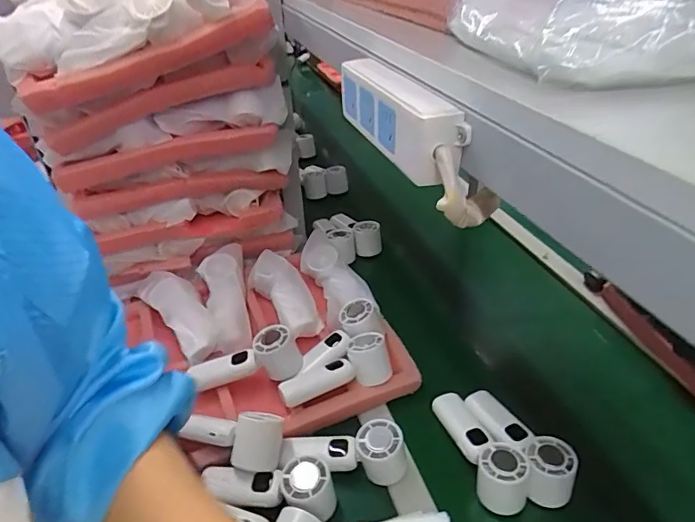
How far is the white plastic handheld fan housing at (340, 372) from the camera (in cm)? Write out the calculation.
Edge pixels: (278, 386), (390, 357)
Actual span ~ 15.8 cm
Apparent span = sqrt((390 - 278)**2 + (386 - 357)**2) = 116 px
Focal length ~ 470 px
Distance from the camera = focal length * actual span / apparent span = 470 * 15.8 / 116 = 64.0 cm
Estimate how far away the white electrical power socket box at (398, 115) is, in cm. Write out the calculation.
Edge pixels: (342, 63), (458, 173)
Actual span ~ 12.5 cm
Apparent span = sqrt((458 - 342)**2 + (173 - 63)**2) = 160 px
Distance from the camera = focal length * actual span / apparent span = 470 * 12.5 / 160 = 36.7 cm
